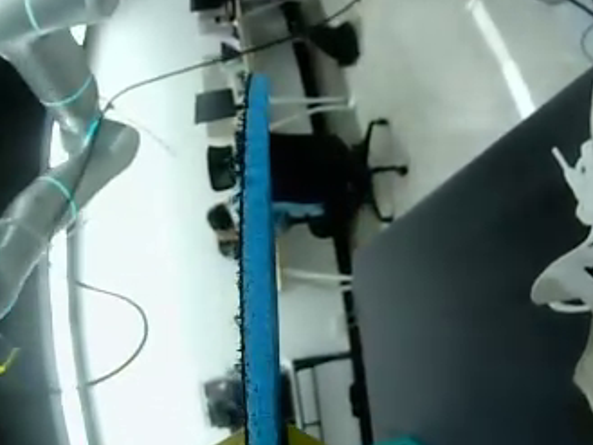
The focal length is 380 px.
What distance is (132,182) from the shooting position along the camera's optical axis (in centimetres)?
326.1

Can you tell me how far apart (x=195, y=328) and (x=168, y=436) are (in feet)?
3.220

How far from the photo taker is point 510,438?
1.070ft

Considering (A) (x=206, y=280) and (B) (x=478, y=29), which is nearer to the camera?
(B) (x=478, y=29)

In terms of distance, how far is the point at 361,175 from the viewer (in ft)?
8.463

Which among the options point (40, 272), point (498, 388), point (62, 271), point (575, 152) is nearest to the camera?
point (575, 152)

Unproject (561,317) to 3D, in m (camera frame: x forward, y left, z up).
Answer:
(0.275, -0.241, -0.074)

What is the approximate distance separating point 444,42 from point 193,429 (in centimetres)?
322.6

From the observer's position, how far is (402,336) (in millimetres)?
637

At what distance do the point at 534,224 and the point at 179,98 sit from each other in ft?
12.230

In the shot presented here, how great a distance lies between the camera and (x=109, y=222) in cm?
313.5

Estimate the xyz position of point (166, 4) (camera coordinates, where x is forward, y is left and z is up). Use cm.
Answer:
(387.8, 147.6, 270.6)

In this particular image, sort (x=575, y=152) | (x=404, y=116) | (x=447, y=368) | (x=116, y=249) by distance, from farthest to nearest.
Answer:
(x=116, y=249)
(x=404, y=116)
(x=447, y=368)
(x=575, y=152)

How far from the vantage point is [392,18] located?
78.69 inches

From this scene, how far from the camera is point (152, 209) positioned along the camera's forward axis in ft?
10.540

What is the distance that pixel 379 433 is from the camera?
751 mm

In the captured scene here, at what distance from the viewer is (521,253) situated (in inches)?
13.09

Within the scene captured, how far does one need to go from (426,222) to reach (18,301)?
325.8 cm

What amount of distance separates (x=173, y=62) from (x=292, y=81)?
1.271 m

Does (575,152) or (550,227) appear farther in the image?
(550,227)

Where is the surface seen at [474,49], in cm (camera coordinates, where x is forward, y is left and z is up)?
(135.5, -74.2, 74.8)

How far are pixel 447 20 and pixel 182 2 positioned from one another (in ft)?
11.736

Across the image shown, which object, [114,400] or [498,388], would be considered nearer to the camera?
[498,388]
